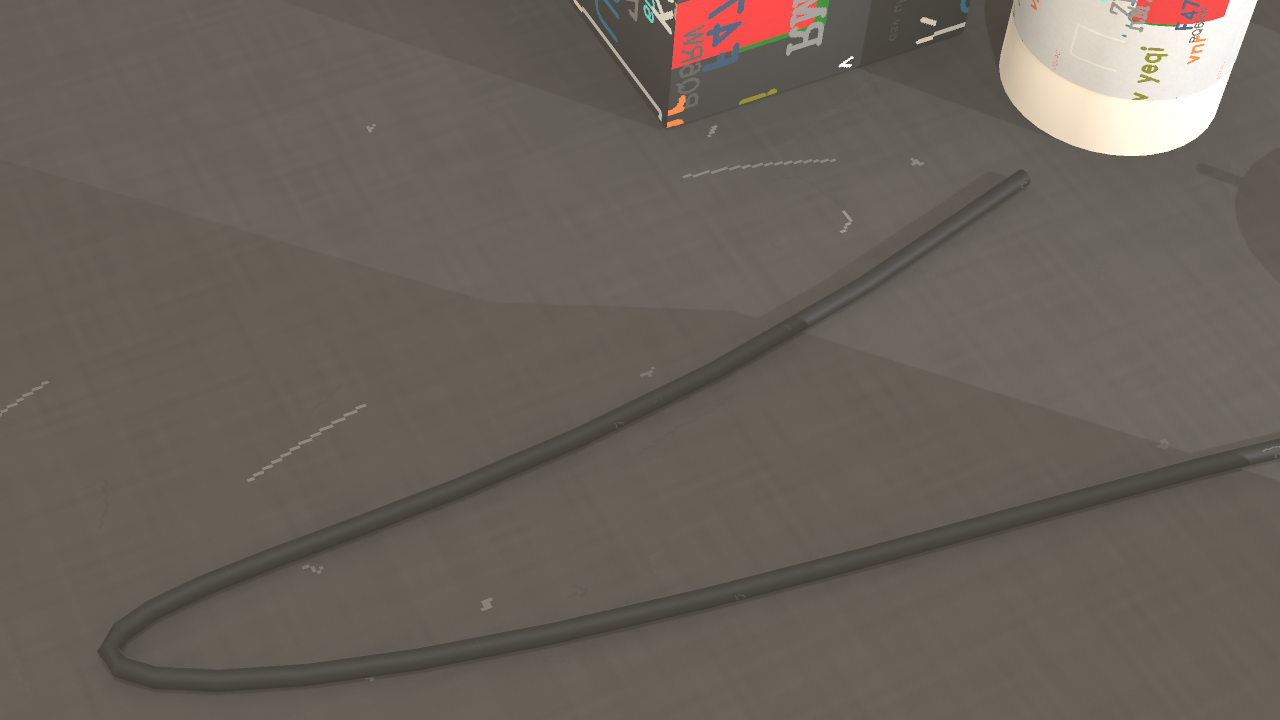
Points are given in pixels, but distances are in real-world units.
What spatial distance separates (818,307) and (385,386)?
3.14 inches

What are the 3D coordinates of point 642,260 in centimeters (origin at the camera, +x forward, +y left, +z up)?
(38.3, 0.0, 1.9)

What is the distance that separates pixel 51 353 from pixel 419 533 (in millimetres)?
77

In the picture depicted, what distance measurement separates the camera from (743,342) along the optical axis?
37.1cm

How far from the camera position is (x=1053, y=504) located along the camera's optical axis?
0.35 m

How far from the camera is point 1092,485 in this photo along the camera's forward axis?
35.1cm

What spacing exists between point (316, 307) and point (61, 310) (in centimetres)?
4.5

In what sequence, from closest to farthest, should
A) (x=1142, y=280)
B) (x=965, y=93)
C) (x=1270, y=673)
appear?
(x=1270, y=673)
(x=1142, y=280)
(x=965, y=93)

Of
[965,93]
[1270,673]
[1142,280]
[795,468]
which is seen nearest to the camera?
[1270,673]

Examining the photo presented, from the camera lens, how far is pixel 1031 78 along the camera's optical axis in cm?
40.7

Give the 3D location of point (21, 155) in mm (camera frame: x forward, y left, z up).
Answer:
(392, 119, 39)

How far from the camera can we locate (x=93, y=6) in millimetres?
421

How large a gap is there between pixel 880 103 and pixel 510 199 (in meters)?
0.08

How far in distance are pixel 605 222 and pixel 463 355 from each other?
42 millimetres

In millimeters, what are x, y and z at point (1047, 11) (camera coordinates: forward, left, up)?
(394, -79, 67)

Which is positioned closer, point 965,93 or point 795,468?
point 795,468

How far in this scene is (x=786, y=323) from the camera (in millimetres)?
370

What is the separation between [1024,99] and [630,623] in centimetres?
14.9

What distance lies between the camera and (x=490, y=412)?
14.08 inches

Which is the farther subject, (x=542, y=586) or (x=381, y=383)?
(x=381, y=383)

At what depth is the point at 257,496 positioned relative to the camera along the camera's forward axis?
1.127 ft

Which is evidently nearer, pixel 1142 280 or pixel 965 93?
pixel 1142 280

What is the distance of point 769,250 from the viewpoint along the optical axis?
1.267 ft
